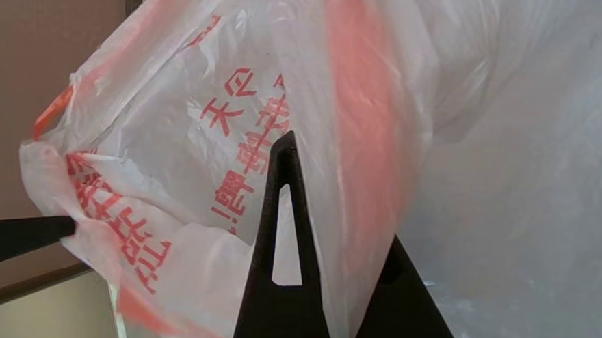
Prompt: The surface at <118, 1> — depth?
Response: 0.776 metres.

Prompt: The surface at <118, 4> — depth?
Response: 0.774 metres.

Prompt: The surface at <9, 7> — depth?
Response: 0.628 metres.

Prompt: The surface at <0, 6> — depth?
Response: 0.617 metres.

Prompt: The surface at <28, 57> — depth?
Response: 0.660 metres.

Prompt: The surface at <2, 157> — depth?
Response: 0.650 metres.

